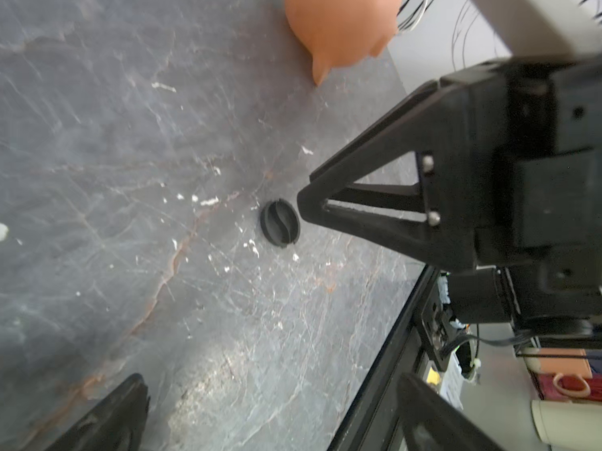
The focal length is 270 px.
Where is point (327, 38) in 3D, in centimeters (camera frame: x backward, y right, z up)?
(-26.8, 2.4, 17.1)

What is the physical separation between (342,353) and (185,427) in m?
0.132

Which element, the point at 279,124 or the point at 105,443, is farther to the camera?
the point at 279,124

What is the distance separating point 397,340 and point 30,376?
0.926 ft

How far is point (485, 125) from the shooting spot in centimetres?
9.7

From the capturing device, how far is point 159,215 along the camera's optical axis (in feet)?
0.457

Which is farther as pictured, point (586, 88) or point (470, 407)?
point (470, 407)

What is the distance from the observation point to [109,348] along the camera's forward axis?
0.108 metres

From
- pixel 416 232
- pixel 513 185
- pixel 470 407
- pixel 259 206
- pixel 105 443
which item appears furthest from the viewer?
pixel 470 407

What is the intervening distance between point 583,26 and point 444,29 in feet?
1.915

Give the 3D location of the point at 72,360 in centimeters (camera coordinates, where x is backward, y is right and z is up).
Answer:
(-9.8, -9.2, -5.1)

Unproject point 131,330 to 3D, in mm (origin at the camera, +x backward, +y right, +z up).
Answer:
(-116, -79, -46)

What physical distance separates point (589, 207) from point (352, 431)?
0.193 m

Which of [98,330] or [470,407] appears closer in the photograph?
[98,330]

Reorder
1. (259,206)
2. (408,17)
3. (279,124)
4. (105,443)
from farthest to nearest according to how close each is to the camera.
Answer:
(408,17), (279,124), (259,206), (105,443)

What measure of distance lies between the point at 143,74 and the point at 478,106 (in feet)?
0.561

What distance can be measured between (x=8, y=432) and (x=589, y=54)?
0.212 meters

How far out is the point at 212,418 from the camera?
133 mm

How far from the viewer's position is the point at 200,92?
0.597ft

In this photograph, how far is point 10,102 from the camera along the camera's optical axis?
103 millimetres

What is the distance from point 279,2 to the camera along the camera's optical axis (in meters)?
0.300

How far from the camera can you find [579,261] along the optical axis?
0.093 m

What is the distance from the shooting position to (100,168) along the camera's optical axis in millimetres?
123
